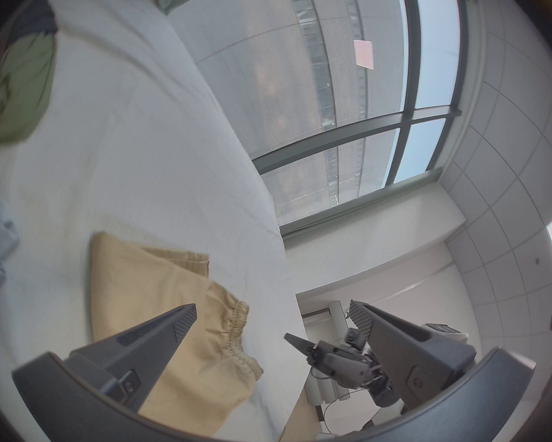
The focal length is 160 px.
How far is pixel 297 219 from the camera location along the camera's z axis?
2128 millimetres

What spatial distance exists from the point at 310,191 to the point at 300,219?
1.377 ft

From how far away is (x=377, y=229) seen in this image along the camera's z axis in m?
1.905

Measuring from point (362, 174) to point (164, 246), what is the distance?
2.028 metres

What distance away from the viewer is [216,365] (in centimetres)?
18.4

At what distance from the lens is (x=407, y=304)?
2.024m

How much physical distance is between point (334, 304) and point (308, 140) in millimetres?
2108

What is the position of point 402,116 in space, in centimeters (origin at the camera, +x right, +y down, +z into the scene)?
(125.9, -103.3, 120.4)

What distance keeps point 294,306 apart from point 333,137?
1352mm

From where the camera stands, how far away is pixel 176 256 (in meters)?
0.221

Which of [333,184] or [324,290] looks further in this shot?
[324,290]

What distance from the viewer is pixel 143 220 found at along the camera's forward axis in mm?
187

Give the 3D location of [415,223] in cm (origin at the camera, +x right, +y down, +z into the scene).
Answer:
(186.6, 2.8, 178.8)

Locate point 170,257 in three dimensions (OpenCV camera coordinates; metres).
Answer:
(-0.155, 0.054, 0.209)

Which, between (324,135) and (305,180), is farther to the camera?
(305,180)

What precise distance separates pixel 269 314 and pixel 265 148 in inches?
49.72

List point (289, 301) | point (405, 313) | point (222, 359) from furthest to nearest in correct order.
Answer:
1. point (405, 313)
2. point (289, 301)
3. point (222, 359)

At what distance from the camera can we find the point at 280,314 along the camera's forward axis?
620 millimetres

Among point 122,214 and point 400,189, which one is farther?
point 400,189

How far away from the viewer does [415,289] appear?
2.066 metres

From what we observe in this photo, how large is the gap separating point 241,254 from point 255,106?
1060 mm

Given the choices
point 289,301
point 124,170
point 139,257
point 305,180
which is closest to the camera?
point 139,257

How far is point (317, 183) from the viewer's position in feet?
5.590
